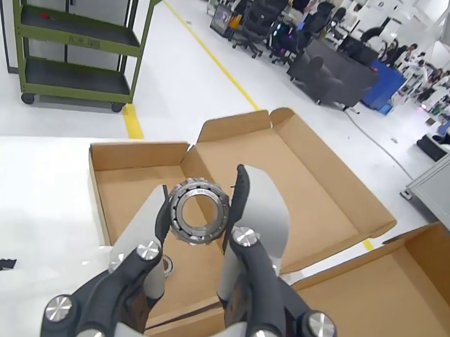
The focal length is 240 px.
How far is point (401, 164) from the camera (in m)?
2.57
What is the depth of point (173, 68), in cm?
220.3
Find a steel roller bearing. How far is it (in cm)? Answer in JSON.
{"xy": [193, 187], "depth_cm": 12.2}
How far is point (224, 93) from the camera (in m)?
2.19
